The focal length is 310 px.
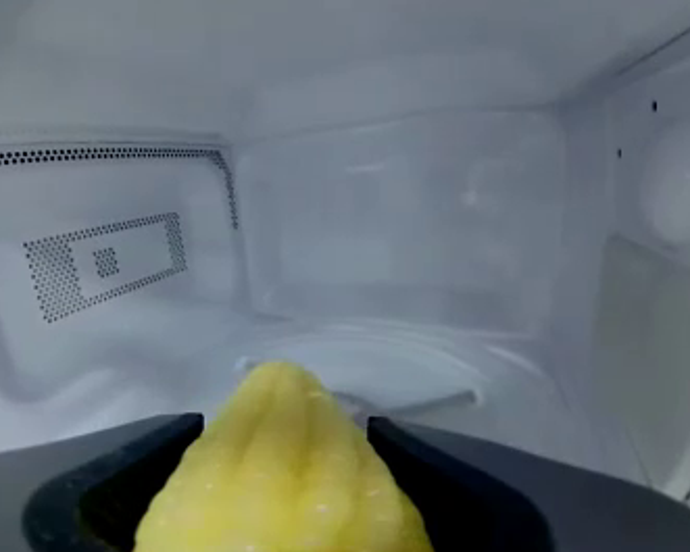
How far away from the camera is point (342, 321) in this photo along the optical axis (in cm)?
28.7

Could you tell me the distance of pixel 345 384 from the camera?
0.202 metres

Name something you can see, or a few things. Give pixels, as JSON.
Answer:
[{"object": "glass turntable", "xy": [401, 353]}]

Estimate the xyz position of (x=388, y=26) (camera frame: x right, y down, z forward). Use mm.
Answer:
(27, -130, 140)

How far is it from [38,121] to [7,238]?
0.234ft

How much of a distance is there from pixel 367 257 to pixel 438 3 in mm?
202

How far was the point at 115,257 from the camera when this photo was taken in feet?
0.664

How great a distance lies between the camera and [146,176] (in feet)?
0.698

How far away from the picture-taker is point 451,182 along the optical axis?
0.243m

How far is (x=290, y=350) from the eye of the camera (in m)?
0.241

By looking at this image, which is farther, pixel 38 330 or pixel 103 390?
pixel 103 390

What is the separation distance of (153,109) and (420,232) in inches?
8.84

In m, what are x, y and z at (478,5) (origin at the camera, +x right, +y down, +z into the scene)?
(0.070, -0.129, 0.121)

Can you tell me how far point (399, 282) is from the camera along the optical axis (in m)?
0.282

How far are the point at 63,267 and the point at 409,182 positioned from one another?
27.0cm

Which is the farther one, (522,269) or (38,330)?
(522,269)

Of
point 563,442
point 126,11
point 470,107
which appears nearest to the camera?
point 126,11

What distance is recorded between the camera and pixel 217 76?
6.40 inches
